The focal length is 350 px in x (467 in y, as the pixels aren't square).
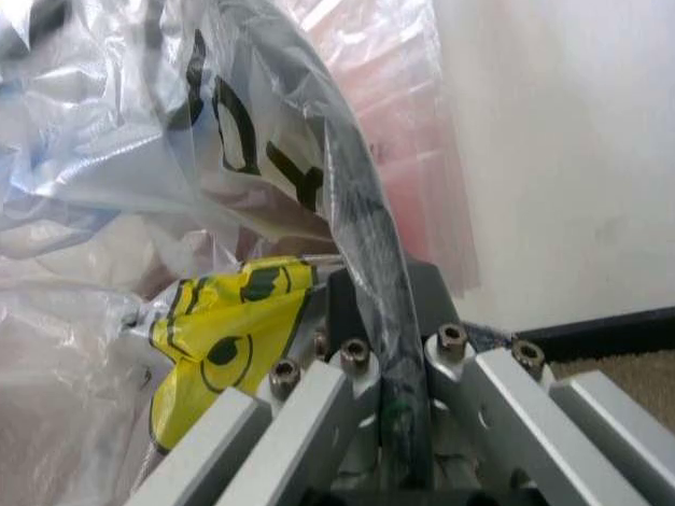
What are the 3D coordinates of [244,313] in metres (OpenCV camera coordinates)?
(-0.034, 0.017, 0.127)

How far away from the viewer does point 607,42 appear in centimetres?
30.5

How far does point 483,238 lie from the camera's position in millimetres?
402

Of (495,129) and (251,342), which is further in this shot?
(495,129)

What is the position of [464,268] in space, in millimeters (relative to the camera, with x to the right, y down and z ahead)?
(105, 10, 290)

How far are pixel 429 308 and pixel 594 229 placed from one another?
38.3 centimetres

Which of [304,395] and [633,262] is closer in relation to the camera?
[304,395]

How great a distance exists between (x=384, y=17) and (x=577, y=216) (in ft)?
0.93

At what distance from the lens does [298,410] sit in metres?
0.07

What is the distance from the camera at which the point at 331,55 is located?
0.28m

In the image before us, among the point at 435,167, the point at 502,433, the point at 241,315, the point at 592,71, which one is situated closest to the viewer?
the point at 502,433

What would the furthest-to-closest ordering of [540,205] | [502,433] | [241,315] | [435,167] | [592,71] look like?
[540,205], [592,71], [435,167], [241,315], [502,433]

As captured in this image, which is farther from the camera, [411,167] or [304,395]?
[411,167]

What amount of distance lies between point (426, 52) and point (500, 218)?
204 millimetres

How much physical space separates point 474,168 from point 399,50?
6.32 inches

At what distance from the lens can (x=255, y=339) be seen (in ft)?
0.42

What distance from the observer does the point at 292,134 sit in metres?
0.10

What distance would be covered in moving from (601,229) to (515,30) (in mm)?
199

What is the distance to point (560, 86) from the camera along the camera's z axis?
0.33 m

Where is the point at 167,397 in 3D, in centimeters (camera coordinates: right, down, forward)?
(-6.3, 4.0, 12.8)

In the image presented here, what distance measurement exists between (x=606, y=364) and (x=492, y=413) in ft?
1.56

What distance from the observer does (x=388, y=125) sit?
273 millimetres

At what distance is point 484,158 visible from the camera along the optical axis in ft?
1.19
